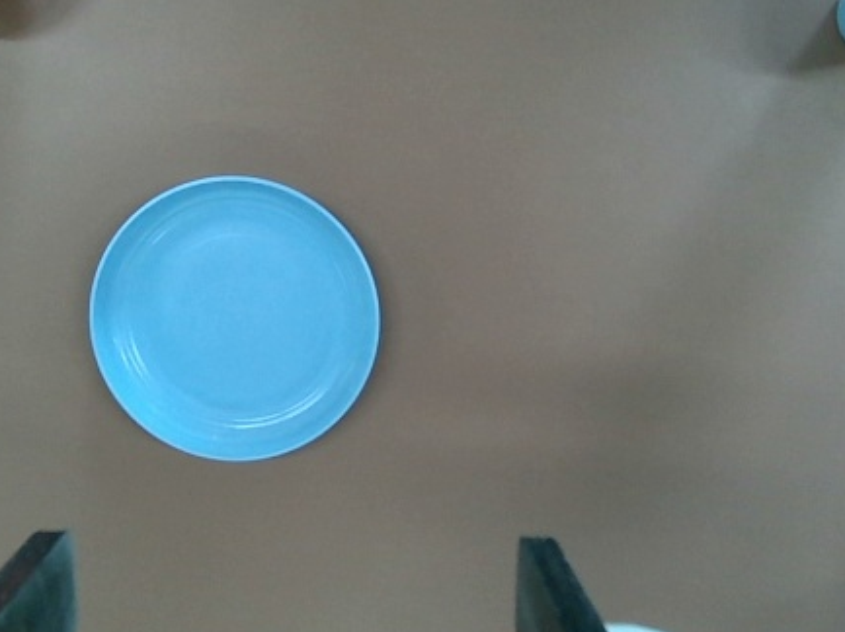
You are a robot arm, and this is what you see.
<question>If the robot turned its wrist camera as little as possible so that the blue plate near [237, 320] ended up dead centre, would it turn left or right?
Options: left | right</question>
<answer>left</answer>
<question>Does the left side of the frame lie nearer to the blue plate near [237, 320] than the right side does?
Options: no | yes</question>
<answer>yes</answer>
